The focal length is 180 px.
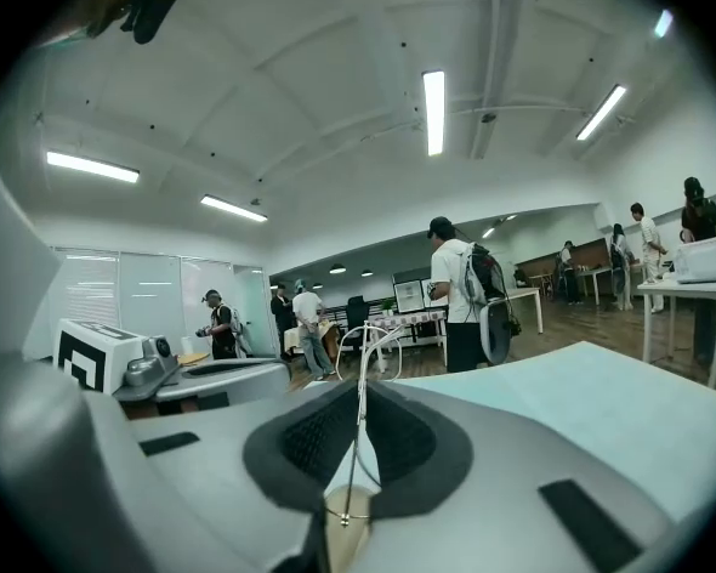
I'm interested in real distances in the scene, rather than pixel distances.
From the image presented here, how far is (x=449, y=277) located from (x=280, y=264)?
403.5 cm

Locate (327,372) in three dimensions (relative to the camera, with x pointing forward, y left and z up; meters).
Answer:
(2.821, 0.514, -1.408)

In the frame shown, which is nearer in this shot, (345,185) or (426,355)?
(426,355)

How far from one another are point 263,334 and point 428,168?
5193 millimetres

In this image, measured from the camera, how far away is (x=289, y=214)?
4149 mm

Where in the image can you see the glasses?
(363,349)

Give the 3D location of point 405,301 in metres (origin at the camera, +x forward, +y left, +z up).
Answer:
(2.670, -0.716, -0.225)

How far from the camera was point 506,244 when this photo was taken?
4.963m

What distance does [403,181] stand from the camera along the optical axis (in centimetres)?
324.0

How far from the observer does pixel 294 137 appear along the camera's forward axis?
229.9 cm

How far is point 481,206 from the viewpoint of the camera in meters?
2.791

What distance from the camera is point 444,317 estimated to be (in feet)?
6.880

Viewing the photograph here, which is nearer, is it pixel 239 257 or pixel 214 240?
pixel 214 240

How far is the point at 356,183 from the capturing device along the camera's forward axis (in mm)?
3545

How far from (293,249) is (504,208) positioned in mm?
4472

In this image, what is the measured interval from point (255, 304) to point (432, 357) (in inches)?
156.14

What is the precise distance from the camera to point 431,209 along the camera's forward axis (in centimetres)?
310.6

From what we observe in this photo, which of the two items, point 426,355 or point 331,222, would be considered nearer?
point 426,355
